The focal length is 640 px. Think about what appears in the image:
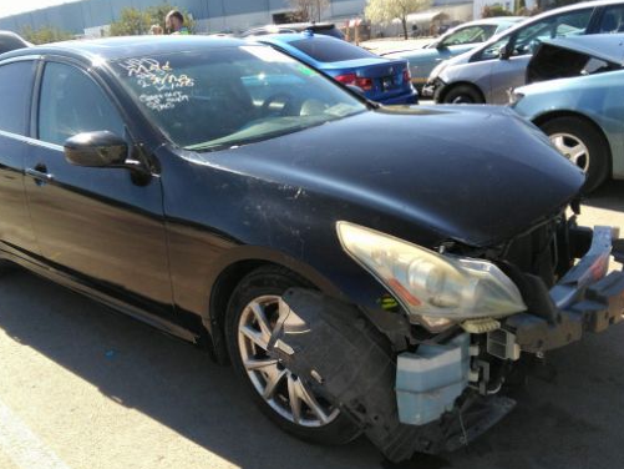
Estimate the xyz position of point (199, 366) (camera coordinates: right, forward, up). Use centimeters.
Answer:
(-63, 351, -73)

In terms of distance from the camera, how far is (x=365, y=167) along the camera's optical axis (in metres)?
2.67

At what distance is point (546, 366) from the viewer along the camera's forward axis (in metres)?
2.83

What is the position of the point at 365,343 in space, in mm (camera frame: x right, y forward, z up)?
(193, 2300, -394)

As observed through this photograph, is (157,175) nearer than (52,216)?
Yes

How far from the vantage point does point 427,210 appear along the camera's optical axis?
7.85ft

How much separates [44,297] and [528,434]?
3.47 meters

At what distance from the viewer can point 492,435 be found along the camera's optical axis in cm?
274

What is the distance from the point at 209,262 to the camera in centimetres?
273

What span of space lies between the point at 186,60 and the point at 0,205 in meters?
1.62

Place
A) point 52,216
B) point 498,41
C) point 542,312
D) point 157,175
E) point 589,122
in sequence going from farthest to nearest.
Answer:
point 498,41 > point 589,122 > point 52,216 > point 157,175 > point 542,312

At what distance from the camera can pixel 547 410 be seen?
2.86 metres

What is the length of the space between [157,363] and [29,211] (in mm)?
1217

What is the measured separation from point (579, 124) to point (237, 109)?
352 centimetres

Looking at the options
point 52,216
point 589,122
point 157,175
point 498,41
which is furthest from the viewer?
point 498,41

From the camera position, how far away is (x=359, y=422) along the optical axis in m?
2.33

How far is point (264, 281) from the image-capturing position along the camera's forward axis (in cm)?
258

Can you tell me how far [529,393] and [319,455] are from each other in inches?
41.2

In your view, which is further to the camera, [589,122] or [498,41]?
[498,41]

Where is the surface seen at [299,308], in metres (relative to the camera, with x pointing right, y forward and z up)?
(-0.05, 2.38, -0.28)

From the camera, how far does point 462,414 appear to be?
2.43 m

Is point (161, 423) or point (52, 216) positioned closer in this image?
point (161, 423)

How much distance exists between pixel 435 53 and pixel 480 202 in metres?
10.3
